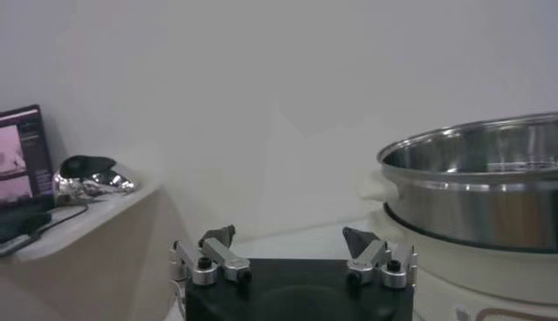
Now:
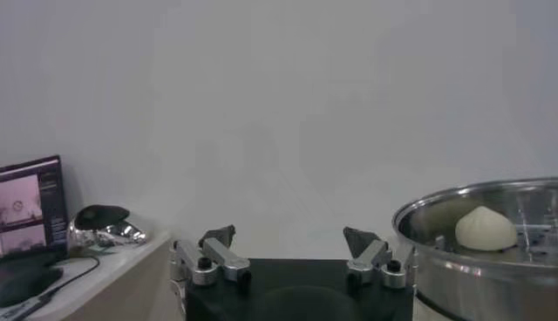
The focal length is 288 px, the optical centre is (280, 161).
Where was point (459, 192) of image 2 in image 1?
[443, 132]
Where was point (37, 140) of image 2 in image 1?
[12, 89]
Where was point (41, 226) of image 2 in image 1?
[25, 177]
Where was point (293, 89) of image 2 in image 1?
[281, 34]
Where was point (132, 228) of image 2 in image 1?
[120, 177]
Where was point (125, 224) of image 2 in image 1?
[112, 174]
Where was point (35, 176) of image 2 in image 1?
[14, 127]
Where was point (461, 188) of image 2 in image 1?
[446, 129]
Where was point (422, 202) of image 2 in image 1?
[408, 142]
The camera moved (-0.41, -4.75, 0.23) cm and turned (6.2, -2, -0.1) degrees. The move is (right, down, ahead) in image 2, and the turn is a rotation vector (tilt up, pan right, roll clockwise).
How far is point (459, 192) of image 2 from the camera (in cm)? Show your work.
Same point in image 1: (443, 132)
Lens distortion: small
Without the rotation = (443, 132) rotated by (-6.2, 2, 0.1) degrees = (456, 163)
Disparity in y = 163 - 192 = -29 px
Pixels from centre = 163 - 161 = 2 px
Depth = (focal length · move down - pixels from centre · move ahead) / disparity = (288 · (-4.75) - 2 · 0.23) / (-29) = (-1368 - 0.46) / (-29) = -1368.46 / (-29) = 47.2 cm
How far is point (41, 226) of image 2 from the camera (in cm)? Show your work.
Same point in image 1: (25, 177)
Lens distortion: small
Without the rotation = (25, 177) rotated by (-6.2, 2, 0.1) degrees = (40, 207)
Disparity in y = 207 - 226 = -19 px
Pixels from centre = 207 - 161 = 46 px
Depth = (focal length · move down - pixels from centre · move ahead) / disparity = (288 · (-4.75) - 46 · 0.23) / (-19) = (-1368 - 10.58) / (-19) = -1378.58 / (-19) = 72.6 cm
